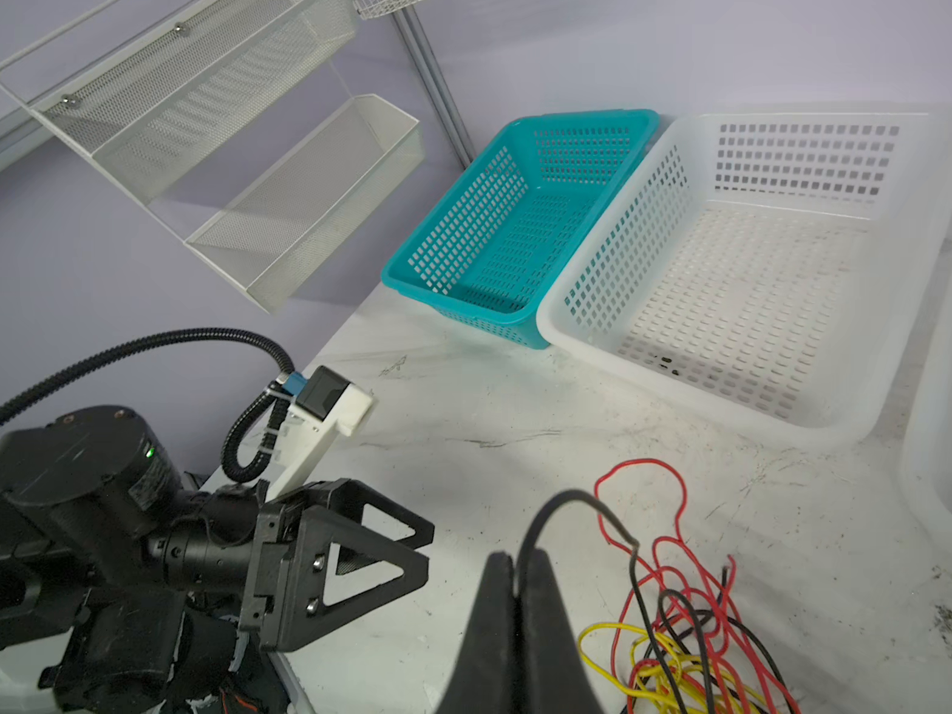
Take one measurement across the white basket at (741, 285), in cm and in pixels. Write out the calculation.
Real size ~ 26.9 cm
Edges: (623, 187), (920, 299)
Apparent size = sqrt((920 - 623)**2 + (299 - 187)**2) = 317 px
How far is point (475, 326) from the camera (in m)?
0.577
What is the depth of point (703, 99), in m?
0.511
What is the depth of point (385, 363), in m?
0.606
